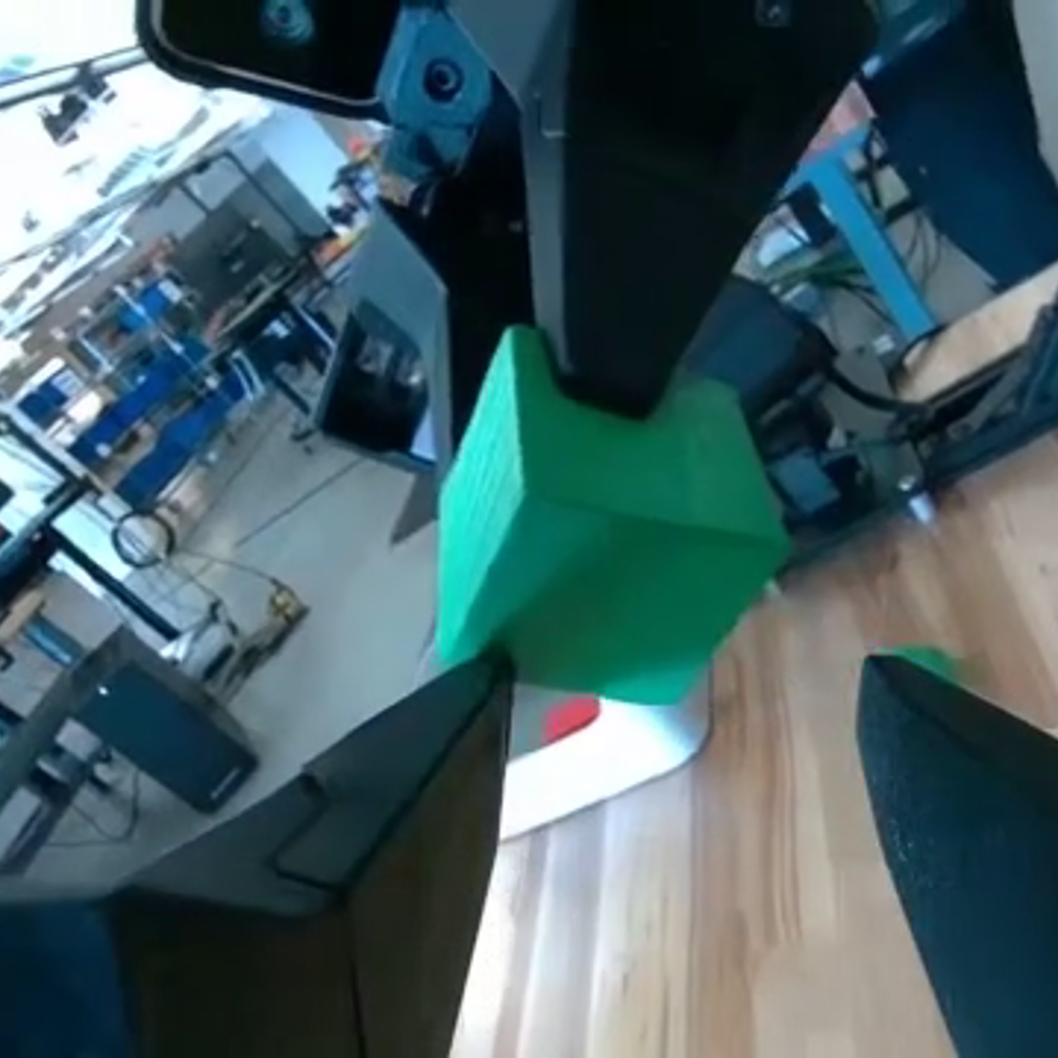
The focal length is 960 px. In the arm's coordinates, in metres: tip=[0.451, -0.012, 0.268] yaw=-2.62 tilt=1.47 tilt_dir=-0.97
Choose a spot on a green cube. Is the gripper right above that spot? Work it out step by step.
Green cube: at (606, 545)
Going straight down, the gripper lands at: (699, 703)
Gap right in the picture ~ 0.006 m, after correcting for the viewing angle (in raw pixels, the point is left of the landing spot)
Gap up in the picture ~ -0.004 m
Picture right, in the arm's axes = (cos(yaw), sin(yaw)) = (cos(-2.62), sin(-2.62)) = (-0.867, -0.498)
Picture up, in the arm's axes = (-sin(yaw), cos(yaw)) = (0.498, -0.867)
Move = gap right * picture right + gap up * picture up = 0.006 * (-0.867, -0.498) + (-0.004) * (0.498, -0.867) = (-0.007, 0.000) m
Goal = tip + move = (0.451, -0.012) + (-0.007, 0.000) = (0.444, -0.012) m
Length of the move = sqrt((-0.007)**2 + 0.000**2) = 0.007 m
Lined up (within 0.02 m)? 0.007 < 0.02, so yes
